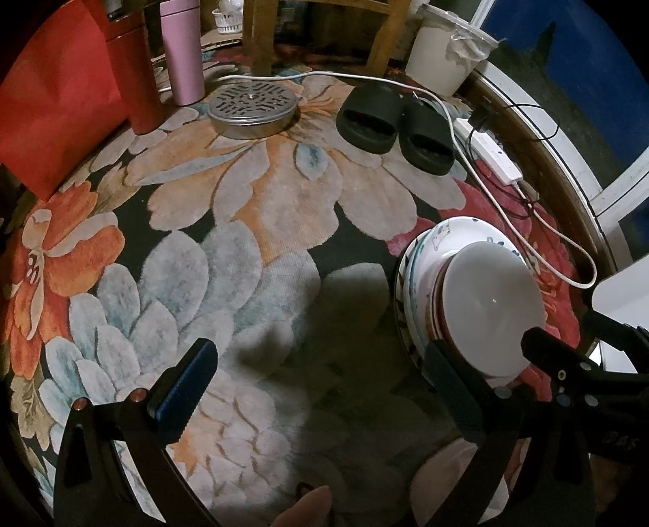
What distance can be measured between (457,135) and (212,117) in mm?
468

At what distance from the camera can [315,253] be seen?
257 millimetres

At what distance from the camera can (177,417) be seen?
68 millimetres

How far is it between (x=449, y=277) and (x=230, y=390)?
0.202 meters

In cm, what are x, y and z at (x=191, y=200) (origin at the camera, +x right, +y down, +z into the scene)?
(-15.5, -8.1, 25.6)

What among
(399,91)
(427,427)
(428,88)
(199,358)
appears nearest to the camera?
(199,358)

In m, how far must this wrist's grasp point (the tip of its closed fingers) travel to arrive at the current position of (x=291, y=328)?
0.100

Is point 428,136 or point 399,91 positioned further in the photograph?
point 399,91

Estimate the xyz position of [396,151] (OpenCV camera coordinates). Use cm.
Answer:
(11.4, -18.7, 34.9)

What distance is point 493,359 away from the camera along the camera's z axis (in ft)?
0.461

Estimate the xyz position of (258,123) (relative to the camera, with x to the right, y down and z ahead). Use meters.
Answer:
(-0.087, -0.194, 0.283)

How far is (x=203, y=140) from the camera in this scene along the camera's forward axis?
11.63 inches

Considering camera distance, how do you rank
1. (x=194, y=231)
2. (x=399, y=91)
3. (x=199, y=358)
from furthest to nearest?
(x=399, y=91)
(x=194, y=231)
(x=199, y=358)

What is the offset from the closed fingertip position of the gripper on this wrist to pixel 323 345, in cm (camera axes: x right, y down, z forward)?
(0.0, 3.5, 9.3)

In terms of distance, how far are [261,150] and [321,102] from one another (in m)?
0.173

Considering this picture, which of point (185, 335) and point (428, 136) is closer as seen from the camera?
point (185, 335)

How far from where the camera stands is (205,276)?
0.227 metres

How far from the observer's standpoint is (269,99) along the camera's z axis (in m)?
0.300

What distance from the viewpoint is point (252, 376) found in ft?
0.661

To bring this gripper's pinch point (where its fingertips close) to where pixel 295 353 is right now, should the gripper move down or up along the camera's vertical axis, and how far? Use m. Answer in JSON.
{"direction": "down", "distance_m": 0.041}

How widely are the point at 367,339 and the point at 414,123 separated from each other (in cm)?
32.8

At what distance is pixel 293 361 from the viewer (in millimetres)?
213

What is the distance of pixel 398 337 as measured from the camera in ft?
0.780

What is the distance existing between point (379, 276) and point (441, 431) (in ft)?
0.606

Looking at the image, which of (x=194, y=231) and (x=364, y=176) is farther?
(x=364, y=176)

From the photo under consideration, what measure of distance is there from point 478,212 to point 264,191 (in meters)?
0.322

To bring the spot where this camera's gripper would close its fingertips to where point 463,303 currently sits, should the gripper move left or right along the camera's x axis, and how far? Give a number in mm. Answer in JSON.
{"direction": "right", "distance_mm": 100}
